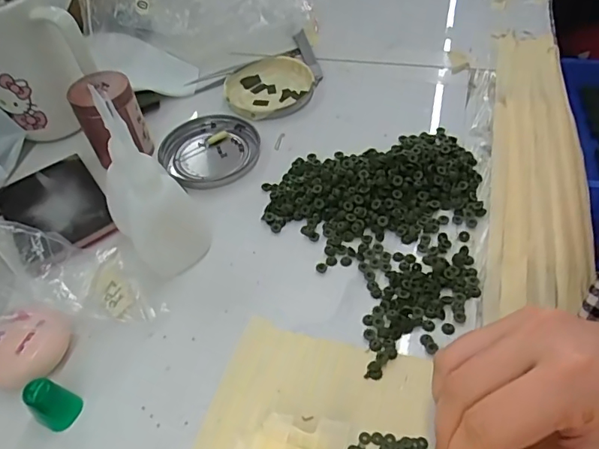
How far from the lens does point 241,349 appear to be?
0.932 feet

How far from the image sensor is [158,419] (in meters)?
0.263

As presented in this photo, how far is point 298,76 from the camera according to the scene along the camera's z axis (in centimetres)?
45.4

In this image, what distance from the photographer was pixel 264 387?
0.269 meters

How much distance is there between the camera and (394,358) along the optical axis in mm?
274

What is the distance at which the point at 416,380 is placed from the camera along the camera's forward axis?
267mm

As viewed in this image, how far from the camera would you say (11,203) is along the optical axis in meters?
0.379

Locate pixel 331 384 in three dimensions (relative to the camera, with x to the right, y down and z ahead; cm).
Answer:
(1.7, 8.7, 26.9)

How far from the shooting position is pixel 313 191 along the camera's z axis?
0.351 meters

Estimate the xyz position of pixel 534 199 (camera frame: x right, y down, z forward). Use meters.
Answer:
(0.159, -0.017, 0.335)

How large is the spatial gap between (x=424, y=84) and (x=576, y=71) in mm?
695

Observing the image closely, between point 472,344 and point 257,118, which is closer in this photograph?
point 472,344

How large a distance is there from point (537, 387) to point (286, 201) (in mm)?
207

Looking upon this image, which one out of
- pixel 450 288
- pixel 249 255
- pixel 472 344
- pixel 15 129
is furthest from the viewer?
pixel 15 129

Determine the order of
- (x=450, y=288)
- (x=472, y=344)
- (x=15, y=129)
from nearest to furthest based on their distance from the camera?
(x=472, y=344), (x=450, y=288), (x=15, y=129)

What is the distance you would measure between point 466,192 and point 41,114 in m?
0.337

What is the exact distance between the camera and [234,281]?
0.316 metres

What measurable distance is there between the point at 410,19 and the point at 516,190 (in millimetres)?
1176

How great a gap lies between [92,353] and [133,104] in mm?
187

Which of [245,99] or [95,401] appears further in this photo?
[245,99]

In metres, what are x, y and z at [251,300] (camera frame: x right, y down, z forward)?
(-0.030, 0.047, 0.306)

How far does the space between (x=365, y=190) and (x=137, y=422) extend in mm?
198

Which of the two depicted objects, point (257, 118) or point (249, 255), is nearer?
point (249, 255)
